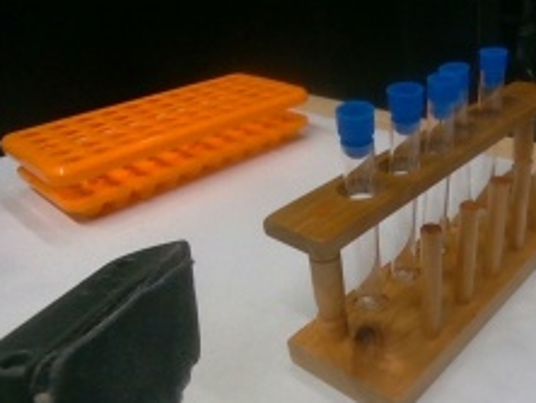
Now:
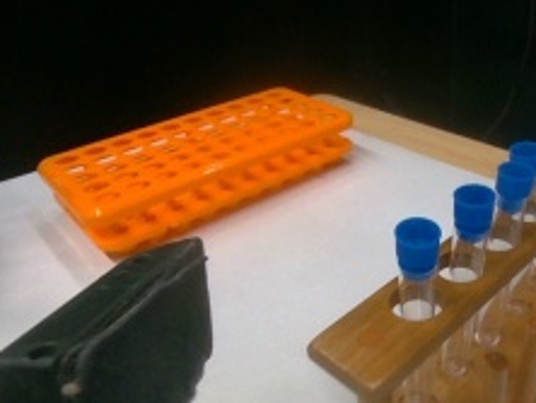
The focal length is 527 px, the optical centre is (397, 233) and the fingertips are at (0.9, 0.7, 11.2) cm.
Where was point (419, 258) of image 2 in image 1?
[356, 130]
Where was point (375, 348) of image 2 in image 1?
[323, 217]
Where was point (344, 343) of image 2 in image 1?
[296, 215]
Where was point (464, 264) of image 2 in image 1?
[402, 167]
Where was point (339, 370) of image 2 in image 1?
[291, 233]
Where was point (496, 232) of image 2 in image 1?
[430, 139]
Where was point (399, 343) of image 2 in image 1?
[344, 213]
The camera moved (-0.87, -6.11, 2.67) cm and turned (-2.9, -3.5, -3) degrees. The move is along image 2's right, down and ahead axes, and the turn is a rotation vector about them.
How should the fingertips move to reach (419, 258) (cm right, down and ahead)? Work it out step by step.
Same point in image 1: (356, 130)
Lens distortion: small
Without the rotation = (356, 130) rotated by (2.9, 3.5, 3) degrees = (394, 101)
Disparity in y = 101 - 258 = -157 px
Pixels from centre = 101 - 233 = -132 px
Depth = (focal length * move down - pixels from centre * move ahead) / disparity = (527 * (-6.11) - (-132) * 2.67) / (-157) = (-3219.97 - (-352.44)) / (-157) = -2867.53 / (-157) = 18.3 cm
Right of the camera = (x - centre x) * depth / focal length = (419 - 397) * 18.3 / 527 = 0.8 cm
Down from the camera = (y - centre y) * depth / focal length = (258 - 233) * 18.3 / 527 = 0.9 cm
From the fingertips = (right, down, depth) - fingertips = (0.8, 0.9, 18.3) - (0.9, 0.7, 11.2) = (-0.1, 0.2, 7.1) cm
If I closed now, would that point be between the fingertips? no
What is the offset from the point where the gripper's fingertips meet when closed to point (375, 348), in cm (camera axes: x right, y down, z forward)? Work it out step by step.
Same point in image 1: (323, 217)
Lens distortion: small
Without the rotation = (323, 217) rotated by (2.9, 3.5, 3) degrees = (357, 187)
Disparity in y = 187 - 348 = -161 px
Pixels from centre = 187 - 233 = -46 px
Depth = (focal length * move down - pixels from centre * move ahead) / disparity = (527 * (-6.11) - (-46) * 2.67) / (-161) = (-3219.97 - (-122.82)) / (-161) = -3097.15 / (-161) = 19.2 cm
Right of the camera = (x - centre x) * depth / focal length = (375 - 397) * 19.2 / 527 = -0.8 cm
Down from the camera = (y - centre y) * depth / focal length = (348 - 233) * 19.2 / 527 = 4.2 cm
From the fingertips = (right, down, depth) - fingertips = (-0.8, 4.2, 19.2) - (0.9, 0.7, 11.2) = (-1.7, 3.5, 8.0) cm
If I closed now, would that point be between the fingertips? no
